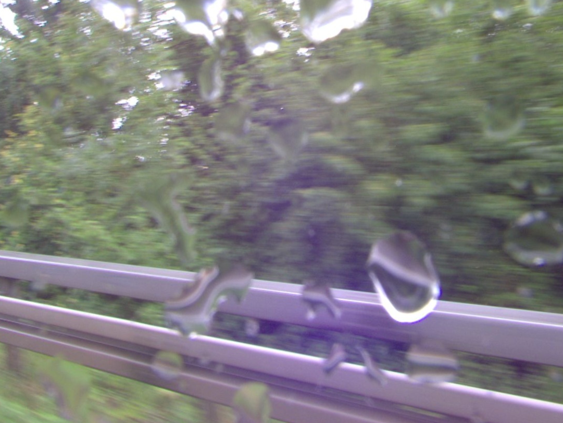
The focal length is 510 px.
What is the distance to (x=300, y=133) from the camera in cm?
593

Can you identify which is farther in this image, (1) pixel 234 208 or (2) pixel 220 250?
(2) pixel 220 250

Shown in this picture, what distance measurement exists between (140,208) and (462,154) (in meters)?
3.57

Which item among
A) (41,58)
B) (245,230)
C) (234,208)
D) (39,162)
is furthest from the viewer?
(41,58)

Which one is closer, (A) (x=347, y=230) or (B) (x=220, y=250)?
(A) (x=347, y=230)

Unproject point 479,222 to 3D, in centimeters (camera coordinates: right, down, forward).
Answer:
(185, 10, 472)

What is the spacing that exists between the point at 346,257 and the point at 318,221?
0.52 meters

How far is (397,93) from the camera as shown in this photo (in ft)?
16.4

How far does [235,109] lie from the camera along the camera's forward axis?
23.4 feet

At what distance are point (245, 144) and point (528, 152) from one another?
323 cm

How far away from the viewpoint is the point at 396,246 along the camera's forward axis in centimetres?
438

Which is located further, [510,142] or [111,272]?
[111,272]

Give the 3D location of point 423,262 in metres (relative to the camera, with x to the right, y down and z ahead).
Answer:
(1.22, 0.42, 4.37)

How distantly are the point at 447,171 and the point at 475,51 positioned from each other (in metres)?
1.11

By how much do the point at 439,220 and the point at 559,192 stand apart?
1.59 meters

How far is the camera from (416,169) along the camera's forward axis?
5.03 metres

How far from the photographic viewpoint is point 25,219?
725 cm

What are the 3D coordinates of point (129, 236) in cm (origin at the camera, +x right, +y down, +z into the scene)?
(-172, 26, 590)

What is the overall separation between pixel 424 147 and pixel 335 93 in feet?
3.62

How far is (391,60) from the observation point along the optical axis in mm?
6103

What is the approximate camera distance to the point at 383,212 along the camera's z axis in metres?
4.43

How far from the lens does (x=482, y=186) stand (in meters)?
4.57

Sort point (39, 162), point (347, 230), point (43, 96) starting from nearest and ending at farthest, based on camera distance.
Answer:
point (347, 230), point (39, 162), point (43, 96)
